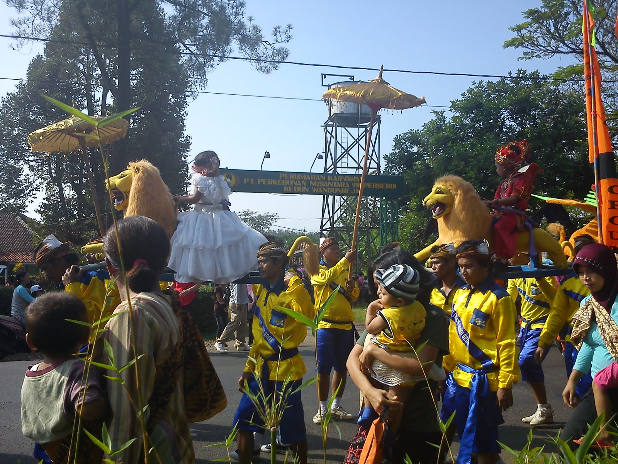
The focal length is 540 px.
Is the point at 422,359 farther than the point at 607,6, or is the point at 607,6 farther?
the point at 607,6

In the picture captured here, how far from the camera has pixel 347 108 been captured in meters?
17.4

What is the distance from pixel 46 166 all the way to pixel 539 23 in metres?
15.4

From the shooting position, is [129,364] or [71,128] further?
[71,128]

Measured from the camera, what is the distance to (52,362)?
2.00 meters

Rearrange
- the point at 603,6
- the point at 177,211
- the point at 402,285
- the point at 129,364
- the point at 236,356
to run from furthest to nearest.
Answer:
the point at 603,6 → the point at 236,356 → the point at 177,211 → the point at 402,285 → the point at 129,364

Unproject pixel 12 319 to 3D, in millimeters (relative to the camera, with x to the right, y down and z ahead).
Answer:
(-5122, 1505, 9320)

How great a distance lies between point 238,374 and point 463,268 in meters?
4.58

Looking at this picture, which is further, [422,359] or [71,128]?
[71,128]

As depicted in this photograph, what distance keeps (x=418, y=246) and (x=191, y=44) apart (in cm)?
821

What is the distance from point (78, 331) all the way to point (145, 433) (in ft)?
2.44

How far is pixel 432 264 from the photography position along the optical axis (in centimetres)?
413

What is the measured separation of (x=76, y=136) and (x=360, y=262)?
13313mm

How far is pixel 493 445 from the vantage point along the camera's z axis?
310 centimetres

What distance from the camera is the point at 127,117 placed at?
12.3 m

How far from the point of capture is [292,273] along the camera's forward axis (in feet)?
17.9

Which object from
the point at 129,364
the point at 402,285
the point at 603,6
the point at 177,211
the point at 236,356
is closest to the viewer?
the point at 129,364

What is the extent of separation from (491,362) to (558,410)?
121 inches

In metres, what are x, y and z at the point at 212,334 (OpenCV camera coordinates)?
(-2.13, 2.25, 11.85)

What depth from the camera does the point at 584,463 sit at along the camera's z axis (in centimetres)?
158

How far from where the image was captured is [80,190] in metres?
17.1

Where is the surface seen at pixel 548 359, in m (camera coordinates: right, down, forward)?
(3.68, 1.96, 8.30)

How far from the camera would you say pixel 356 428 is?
16.6 ft
